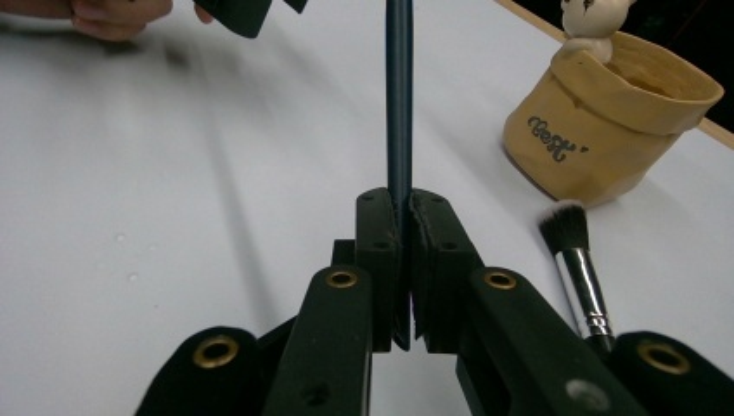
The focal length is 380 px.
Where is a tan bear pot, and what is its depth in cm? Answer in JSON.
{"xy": [603, 117], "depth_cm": 18.4}
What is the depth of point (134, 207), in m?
0.172
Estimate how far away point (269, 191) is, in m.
0.193
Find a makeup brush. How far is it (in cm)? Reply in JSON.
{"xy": [565, 229], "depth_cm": 19.0}
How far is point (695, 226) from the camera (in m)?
0.233
